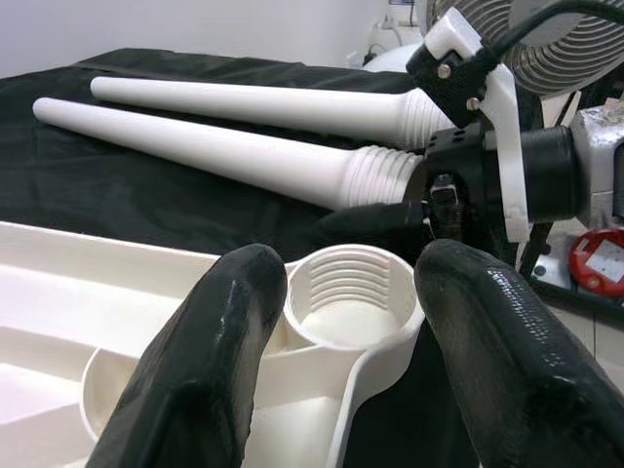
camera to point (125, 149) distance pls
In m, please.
0.332m.
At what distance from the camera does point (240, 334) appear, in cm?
6.5cm.
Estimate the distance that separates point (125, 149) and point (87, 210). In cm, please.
8.9cm.
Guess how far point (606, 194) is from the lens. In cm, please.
16.9cm.
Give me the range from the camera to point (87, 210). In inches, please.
10.3in.
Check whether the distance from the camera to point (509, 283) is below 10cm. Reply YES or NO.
YES.
